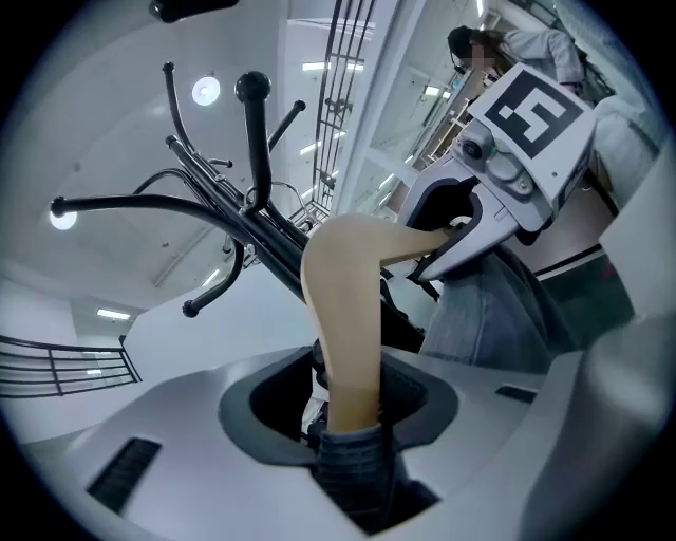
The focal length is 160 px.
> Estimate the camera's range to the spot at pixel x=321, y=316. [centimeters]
8.9 cm.
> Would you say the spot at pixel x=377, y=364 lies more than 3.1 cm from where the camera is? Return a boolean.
True
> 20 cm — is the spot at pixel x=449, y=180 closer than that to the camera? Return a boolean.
True
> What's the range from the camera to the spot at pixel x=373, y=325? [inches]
3.3 in.
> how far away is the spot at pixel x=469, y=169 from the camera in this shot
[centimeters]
10.5 cm.
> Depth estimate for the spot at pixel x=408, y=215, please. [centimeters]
15.5 cm.
